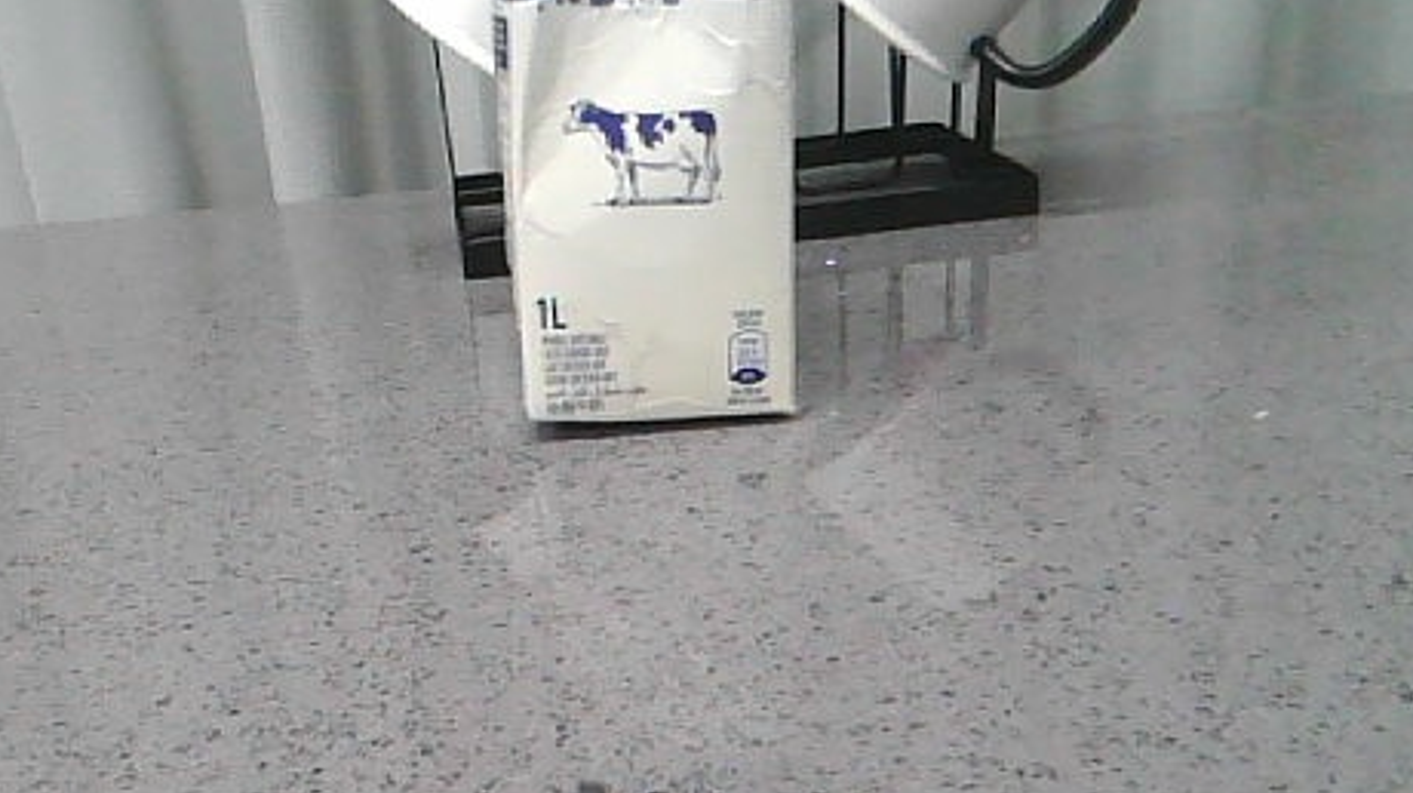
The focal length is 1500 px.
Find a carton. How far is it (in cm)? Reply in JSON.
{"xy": [640, 32], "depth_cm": 37.2}
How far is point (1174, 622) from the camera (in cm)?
29.8
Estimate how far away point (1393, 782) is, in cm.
24.6
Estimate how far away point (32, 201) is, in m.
0.760
